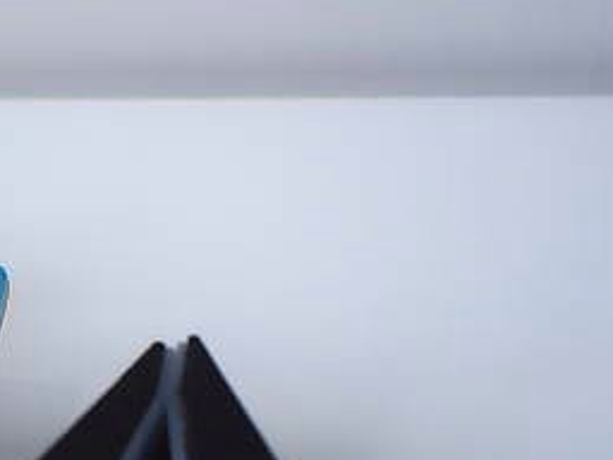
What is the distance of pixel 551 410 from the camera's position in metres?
0.384

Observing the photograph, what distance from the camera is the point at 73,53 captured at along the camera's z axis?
609 millimetres

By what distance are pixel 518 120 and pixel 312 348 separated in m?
0.204

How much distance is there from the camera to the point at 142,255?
467 millimetres

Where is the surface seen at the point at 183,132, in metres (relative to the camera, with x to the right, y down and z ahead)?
(-0.064, -0.051, 0.562)

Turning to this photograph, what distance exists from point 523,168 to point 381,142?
0.231 feet

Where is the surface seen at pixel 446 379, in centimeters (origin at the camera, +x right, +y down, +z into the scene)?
(5.0, 5.4, 39.8)

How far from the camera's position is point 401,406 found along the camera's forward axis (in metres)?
0.386

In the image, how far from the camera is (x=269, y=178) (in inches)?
20.40

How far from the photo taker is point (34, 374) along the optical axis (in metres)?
0.402

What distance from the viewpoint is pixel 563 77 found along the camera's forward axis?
23.50 inches

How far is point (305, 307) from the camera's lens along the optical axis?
433 mm

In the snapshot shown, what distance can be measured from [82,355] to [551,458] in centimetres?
17.3

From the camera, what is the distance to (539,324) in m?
0.423

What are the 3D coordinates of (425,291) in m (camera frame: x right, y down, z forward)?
(0.047, 0.024, 0.442)

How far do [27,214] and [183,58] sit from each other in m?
0.154

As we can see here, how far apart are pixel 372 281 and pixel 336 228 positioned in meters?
0.042

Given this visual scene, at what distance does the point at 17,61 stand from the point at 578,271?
0.340 m
